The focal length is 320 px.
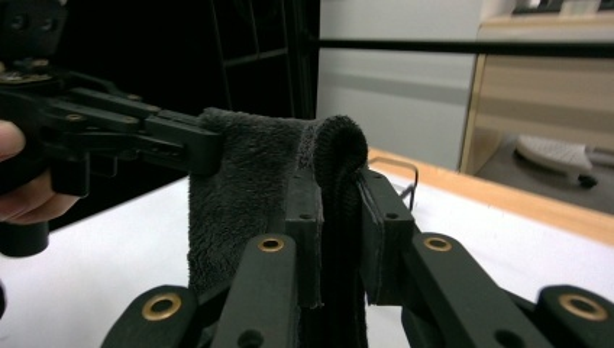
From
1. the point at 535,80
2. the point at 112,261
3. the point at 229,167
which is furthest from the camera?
the point at 535,80

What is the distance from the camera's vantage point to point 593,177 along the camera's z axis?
1428mm

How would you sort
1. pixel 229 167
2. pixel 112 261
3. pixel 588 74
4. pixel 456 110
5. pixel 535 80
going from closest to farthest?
pixel 229 167 < pixel 112 261 < pixel 588 74 < pixel 535 80 < pixel 456 110

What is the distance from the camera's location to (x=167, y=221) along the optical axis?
1.406ft

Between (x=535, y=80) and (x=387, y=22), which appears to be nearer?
(x=535, y=80)

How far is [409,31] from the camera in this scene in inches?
54.11

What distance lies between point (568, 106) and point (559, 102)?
0.102ft

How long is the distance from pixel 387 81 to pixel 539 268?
4.527 ft

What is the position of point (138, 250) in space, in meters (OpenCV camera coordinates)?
(-0.204, 0.093, 0.381)

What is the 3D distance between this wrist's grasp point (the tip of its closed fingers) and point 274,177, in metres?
0.06

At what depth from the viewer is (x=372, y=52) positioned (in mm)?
1552

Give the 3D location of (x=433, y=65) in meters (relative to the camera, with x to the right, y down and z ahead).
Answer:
(0.557, -0.471, 1.371)

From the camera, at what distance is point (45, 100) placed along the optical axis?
0.476 feet

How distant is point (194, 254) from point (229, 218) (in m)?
0.03

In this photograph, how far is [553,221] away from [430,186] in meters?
0.15

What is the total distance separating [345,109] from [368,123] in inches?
6.62

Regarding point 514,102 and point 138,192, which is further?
point 138,192

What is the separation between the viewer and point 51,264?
0.37 meters

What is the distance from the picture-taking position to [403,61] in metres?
1.46

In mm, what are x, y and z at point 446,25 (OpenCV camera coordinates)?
(565, -597, 1259)

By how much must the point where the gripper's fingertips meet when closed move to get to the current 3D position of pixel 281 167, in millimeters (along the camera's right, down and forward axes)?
(-21, -10, 48)

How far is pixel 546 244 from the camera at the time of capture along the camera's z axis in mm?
334

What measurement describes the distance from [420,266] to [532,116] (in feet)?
4.80

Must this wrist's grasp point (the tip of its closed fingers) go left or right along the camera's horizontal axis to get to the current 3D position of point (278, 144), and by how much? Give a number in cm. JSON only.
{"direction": "left", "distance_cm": 2.3}

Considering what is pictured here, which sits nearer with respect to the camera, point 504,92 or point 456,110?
point 504,92

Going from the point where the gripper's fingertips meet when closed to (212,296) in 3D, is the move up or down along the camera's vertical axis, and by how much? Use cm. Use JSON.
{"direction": "down", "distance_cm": 1.8}

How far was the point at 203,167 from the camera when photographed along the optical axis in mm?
169
